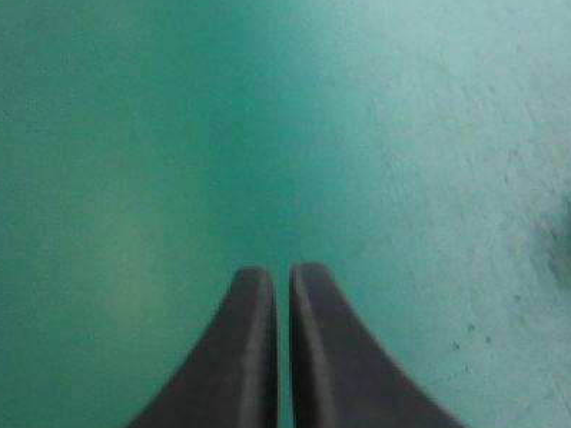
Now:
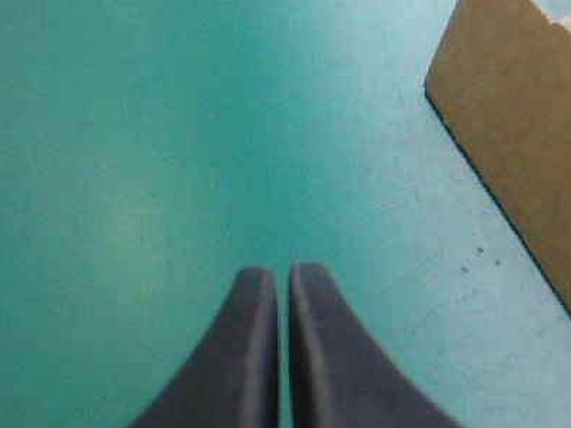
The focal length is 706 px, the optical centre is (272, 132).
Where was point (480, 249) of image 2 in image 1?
[471, 326]
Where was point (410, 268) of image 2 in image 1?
[405, 345]
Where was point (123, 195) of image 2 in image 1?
[130, 270]
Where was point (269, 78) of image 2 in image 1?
[268, 153]
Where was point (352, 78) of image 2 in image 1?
[346, 154]
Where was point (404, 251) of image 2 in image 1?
[399, 328]
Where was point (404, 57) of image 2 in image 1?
[395, 135]
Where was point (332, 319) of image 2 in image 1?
on the gripper
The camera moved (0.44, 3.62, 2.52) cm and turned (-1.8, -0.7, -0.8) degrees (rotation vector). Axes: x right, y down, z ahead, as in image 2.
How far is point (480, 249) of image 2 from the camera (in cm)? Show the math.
Match in image 1: (471, 326)
Lens distortion: small
Corrected for the turn = (471, 326) rotated by (1.8, 0.7, 0.8) degrees = (476, 306)
Shift in y = 306 - 249 = 57 px
Pixels from centre = 306 - 132 = 174 px
Depth = (focal length · move down - pixels from centre · move ahead) / shift = (706 · 3.62 - 174 · 2.52) / 57 = (2555.72 - 438.48) / 57 = 2117.24 / 57 = 37.1 cm
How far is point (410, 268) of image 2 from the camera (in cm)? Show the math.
Match in image 1: (405, 345)
Lens distortion: small
Corrected for the turn = (405, 345) rotated by (1.8, 0.7, 0.8) degrees = (410, 323)
Shift in y = 323 - 268 = 55 px
Pixels from centre = 323 - 132 = 191 px
Depth = (focal length · move down - pixels from centre · move ahead) / shift = (706 · 3.62 - 191 · 2.52) / 55 = (2555.72 - 481.32) / 55 = 2074.4 / 55 = 37.7 cm
